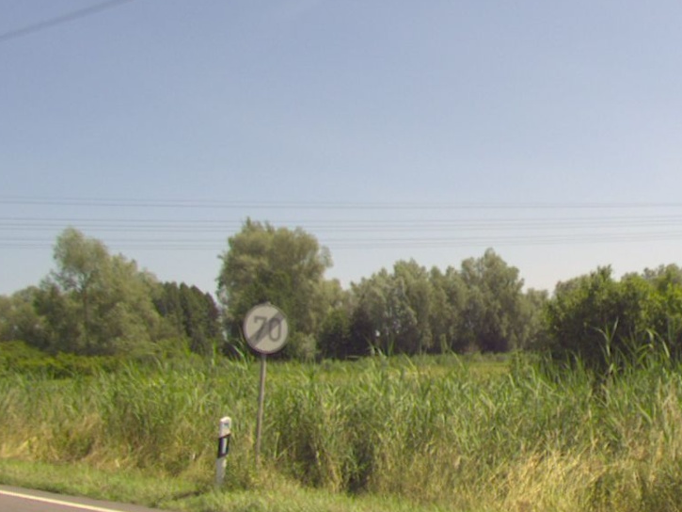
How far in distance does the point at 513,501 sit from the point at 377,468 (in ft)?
11.9

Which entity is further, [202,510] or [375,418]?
[375,418]

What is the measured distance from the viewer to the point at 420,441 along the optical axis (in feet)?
42.2

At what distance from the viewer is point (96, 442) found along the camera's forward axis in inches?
679

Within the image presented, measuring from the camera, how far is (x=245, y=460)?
46.3ft

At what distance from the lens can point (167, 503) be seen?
11.5m

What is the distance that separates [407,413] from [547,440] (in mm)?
2092

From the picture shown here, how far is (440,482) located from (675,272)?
375 inches

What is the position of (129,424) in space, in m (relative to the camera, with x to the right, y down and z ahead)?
(-3.77, 2.98, 17.56)

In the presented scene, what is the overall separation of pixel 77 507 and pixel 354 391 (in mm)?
4437

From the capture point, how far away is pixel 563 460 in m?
11.2

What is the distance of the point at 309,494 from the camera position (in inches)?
465

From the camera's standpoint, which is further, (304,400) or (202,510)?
(304,400)

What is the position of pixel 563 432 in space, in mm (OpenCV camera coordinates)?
(2798, 2140, 11429)

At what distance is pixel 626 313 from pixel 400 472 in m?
8.39

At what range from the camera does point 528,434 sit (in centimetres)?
1129

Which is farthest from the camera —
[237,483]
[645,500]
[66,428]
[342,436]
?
[66,428]

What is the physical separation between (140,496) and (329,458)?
2978mm

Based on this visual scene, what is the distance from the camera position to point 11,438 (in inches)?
792

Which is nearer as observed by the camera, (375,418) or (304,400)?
(375,418)

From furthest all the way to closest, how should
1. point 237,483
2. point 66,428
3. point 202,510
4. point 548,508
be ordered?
point 66,428
point 237,483
point 202,510
point 548,508

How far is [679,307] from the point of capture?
1738 centimetres

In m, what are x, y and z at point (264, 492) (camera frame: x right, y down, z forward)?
(-0.88, 2.71, 11.08)
